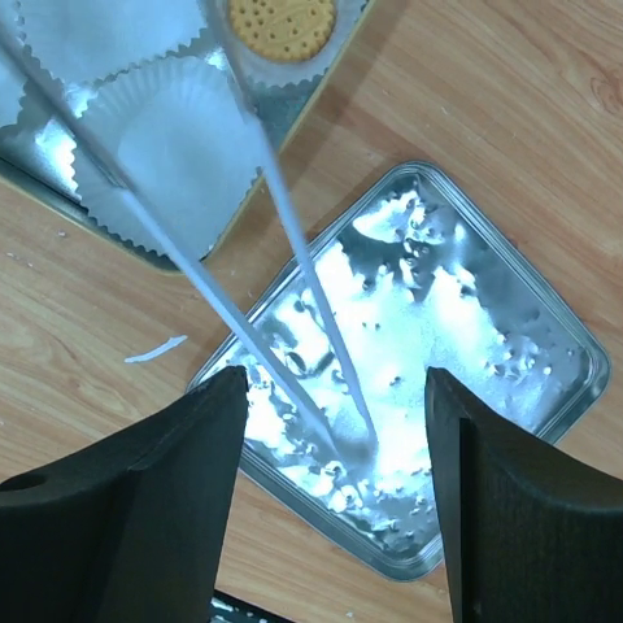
### How much lateral travel brings the tool tip in line with the cookie?
left: 2.9 cm

### The cookie: how far in front of the fingers, along the direction the hand points?
about 18.7 cm

### What's the distance from my viewpoint to the metal tin at pixel (x=444, y=301)?
about 31.3 cm

### Left/right offset of the metal tin at pixel (x=444, y=301) with respect to the end effector?
right: 5.4 cm

